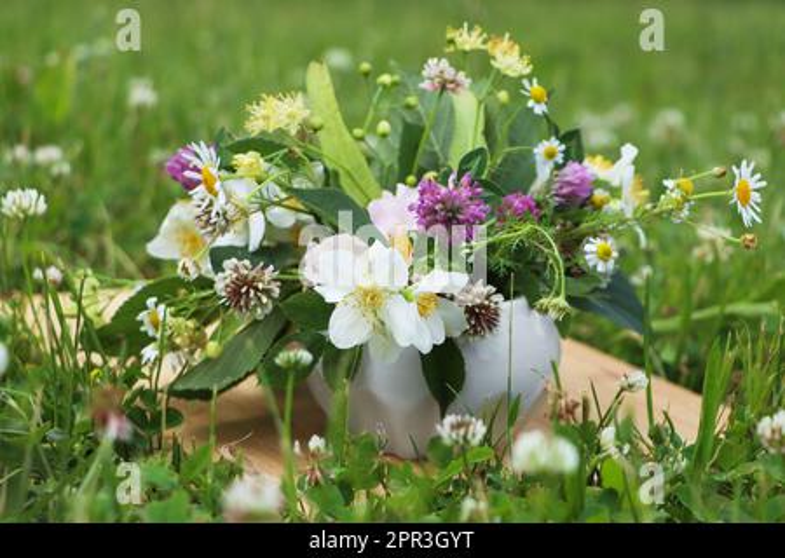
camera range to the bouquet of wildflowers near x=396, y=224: 28.1 inches
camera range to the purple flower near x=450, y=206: 27.2 inches
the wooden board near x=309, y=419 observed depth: 29.8 inches
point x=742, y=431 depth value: 27.2 inches
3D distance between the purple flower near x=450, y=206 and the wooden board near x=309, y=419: 4.5 inches
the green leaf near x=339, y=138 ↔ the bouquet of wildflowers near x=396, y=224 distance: 2.2 inches
